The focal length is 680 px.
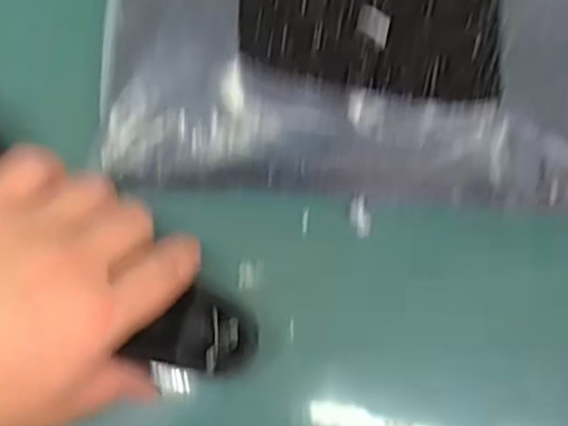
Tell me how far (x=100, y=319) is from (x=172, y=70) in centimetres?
14.6

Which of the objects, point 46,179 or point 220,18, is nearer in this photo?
point 46,179

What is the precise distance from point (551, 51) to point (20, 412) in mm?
317

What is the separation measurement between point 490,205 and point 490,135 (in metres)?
0.04

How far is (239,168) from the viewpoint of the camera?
36.2 cm

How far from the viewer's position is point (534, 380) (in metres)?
0.39

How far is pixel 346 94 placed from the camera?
362 millimetres

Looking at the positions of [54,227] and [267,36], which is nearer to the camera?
[54,227]

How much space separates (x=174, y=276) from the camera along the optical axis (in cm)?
30.8

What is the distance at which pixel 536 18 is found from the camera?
1.247 ft

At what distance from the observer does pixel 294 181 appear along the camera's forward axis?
1.201 ft

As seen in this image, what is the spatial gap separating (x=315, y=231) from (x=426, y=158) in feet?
0.23

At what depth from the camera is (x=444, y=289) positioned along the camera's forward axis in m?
0.39

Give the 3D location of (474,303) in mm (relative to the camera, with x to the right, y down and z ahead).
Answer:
(104, 51, 387)

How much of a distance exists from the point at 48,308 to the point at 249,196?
140 mm

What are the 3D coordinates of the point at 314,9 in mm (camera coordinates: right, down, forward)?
(14, -107, 369)

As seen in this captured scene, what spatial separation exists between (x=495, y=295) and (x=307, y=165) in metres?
0.13

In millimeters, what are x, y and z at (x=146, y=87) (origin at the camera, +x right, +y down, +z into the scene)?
(-73, -65, 353)

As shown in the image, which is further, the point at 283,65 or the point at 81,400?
the point at 283,65

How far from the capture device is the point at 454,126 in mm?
365

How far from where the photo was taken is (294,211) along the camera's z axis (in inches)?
14.77
